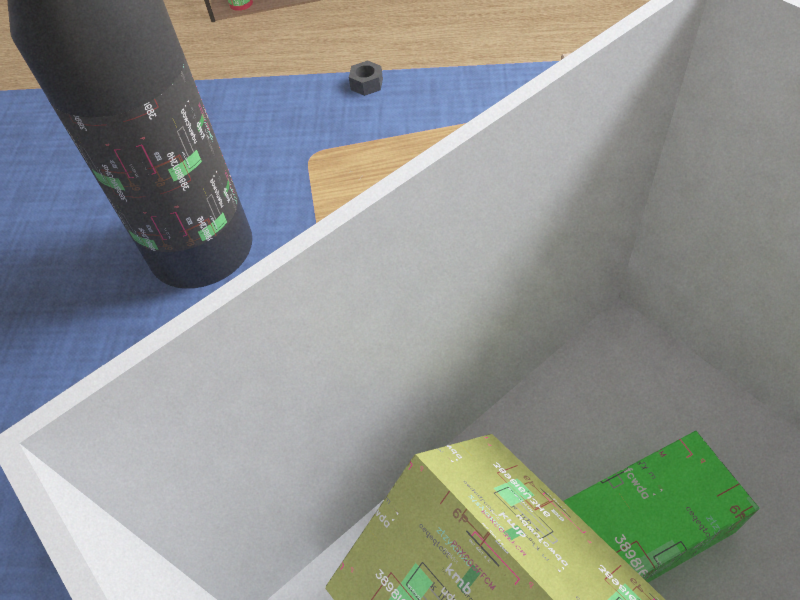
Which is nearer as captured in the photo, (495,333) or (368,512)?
(495,333)

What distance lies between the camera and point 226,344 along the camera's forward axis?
0.210m

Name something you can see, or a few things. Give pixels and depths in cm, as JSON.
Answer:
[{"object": "nut", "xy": [365, 78], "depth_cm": 58.1}]

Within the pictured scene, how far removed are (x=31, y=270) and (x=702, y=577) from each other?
47.2 cm

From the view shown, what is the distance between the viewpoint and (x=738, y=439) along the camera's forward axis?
15.29 inches

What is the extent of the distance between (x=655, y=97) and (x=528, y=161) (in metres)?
0.082

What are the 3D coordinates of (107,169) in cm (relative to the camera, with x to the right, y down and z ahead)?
(-16.4, -7.3, 39.6)

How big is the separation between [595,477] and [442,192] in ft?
0.710

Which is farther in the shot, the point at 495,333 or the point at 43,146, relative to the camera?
the point at 43,146

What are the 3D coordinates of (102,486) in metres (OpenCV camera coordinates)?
(-0.089, 0.056, 0.212)

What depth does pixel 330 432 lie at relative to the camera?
0.292 meters

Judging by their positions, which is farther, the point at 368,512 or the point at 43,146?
the point at 43,146

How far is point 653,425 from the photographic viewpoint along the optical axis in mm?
397

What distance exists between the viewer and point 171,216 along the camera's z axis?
1.403ft

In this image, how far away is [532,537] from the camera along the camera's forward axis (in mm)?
281

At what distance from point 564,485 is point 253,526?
0.567 ft

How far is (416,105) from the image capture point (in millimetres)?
578

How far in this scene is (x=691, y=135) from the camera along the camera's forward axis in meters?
0.328
